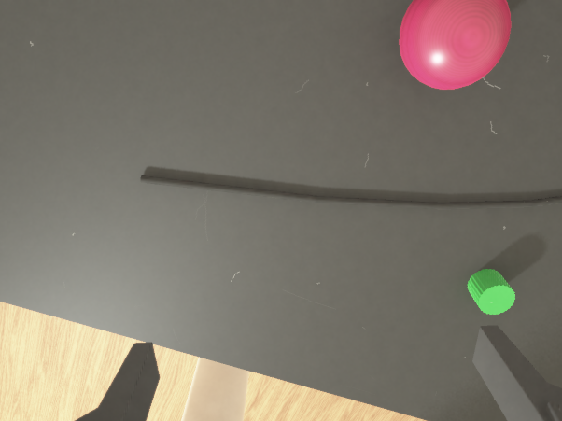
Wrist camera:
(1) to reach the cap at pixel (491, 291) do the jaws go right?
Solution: Yes.
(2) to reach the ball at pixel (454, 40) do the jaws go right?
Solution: Yes.
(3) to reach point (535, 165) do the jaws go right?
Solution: Yes.
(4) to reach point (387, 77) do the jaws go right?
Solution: Yes.
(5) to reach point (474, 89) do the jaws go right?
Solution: Yes.
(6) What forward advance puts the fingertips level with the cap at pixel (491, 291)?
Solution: 80 millimeters more.
